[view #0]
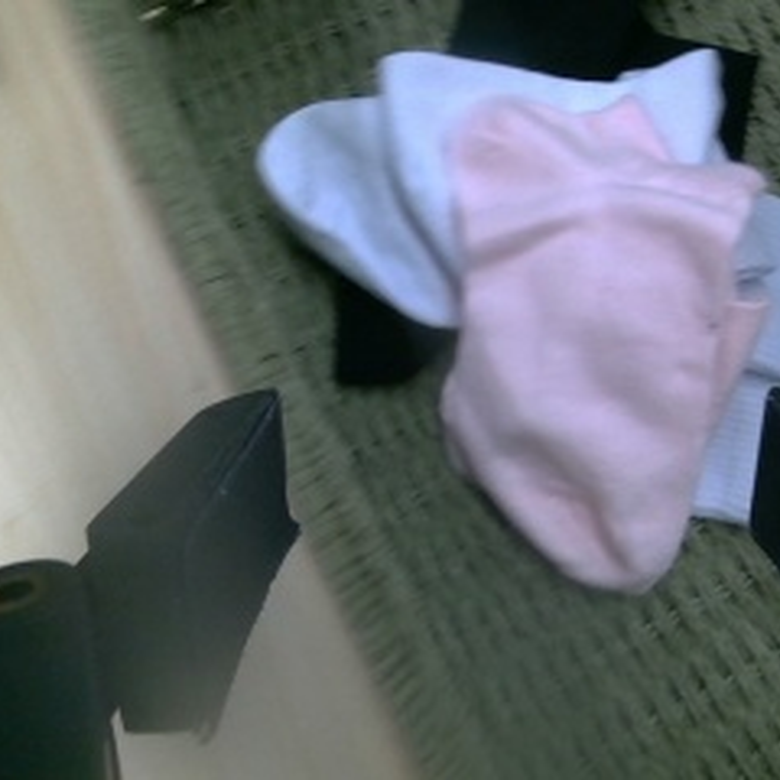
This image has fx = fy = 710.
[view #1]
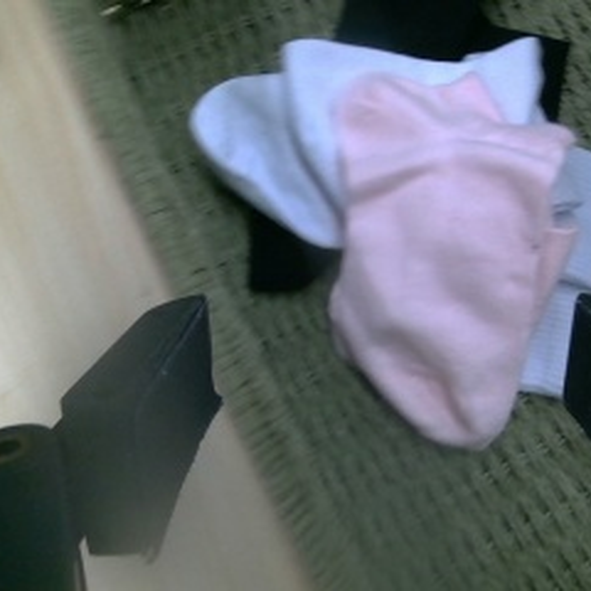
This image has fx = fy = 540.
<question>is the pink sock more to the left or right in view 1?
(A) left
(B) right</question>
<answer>(B) right</answer>
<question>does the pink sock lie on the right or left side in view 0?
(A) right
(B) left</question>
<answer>(A) right</answer>
